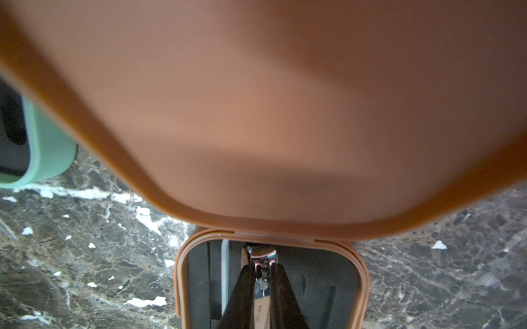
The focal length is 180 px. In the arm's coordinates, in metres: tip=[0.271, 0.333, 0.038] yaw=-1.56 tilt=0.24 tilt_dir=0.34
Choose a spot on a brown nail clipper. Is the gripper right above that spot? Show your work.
Brown nail clipper: pixel (264, 284)
Going straight down, the gripper lands at: (263, 257)
Gap right in the picture ≈ 0.000 m
Gap up in the picture ≈ -0.016 m
Picture right, in the arm's axes = (cos(yaw), sin(yaw)) = (cos(-1.56), sin(-1.56)) = (0.011, -1.000)
Picture up, in the arm's axes = (-sin(yaw), cos(yaw)) = (1.000, 0.011)
Move = gap right × picture right + gap up × picture up = 0.000 × (0.011, -1.000) + (-0.016) × (1.000, 0.011) = (-0.016, 0.000) m
Goal = tip + move = (0.271, 0.333) + (-0.016, 0.000) = (0.255, 0.333) m
Distance to move = √((-0.016)² + 0.000²) = 0.016 m
Lined up (within 0.02 m)? 0.016 < 0.02, so yes
